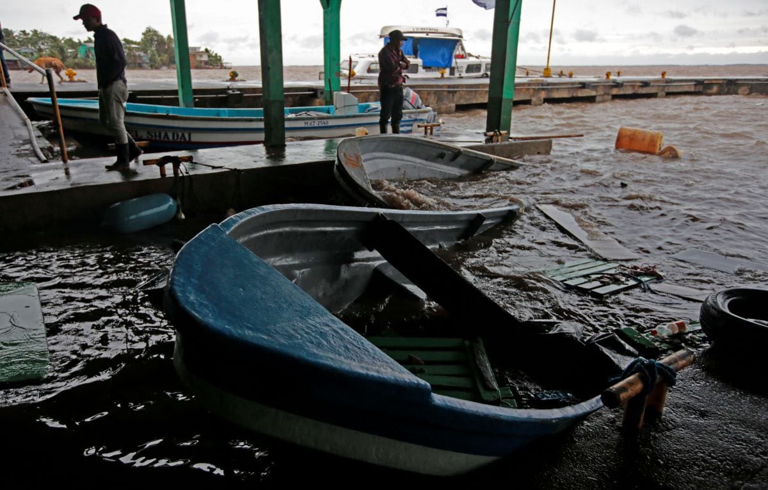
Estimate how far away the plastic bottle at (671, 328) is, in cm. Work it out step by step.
Edges: (650, 333), (687, 325)
Real size ~ 28.7 cm
Apparent size = sqrt((687 - 650)**2 + (333 - 325)**2) = 38 px
Focal length ~ 500 px
Distance from the camera = focal length * real size / apparent size = 500 * 28.7 / 38 = 377.6 cm
